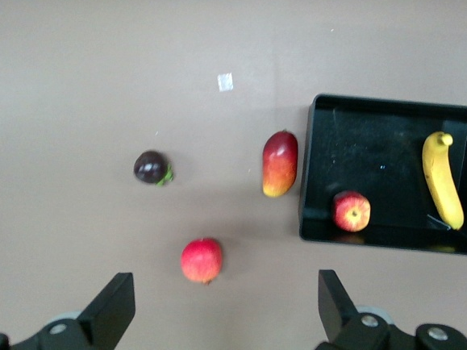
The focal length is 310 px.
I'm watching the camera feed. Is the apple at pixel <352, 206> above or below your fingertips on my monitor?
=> Above
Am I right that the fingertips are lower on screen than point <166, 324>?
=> Nope
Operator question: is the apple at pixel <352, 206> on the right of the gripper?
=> Yep
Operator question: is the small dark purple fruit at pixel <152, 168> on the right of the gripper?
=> Nope
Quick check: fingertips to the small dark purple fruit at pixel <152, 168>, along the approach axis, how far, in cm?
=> 38.8 centimeters
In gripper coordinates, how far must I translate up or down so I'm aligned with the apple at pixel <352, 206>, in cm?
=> 5.1 centimeters down
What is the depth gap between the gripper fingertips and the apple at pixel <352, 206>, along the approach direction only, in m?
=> 0.371 meters
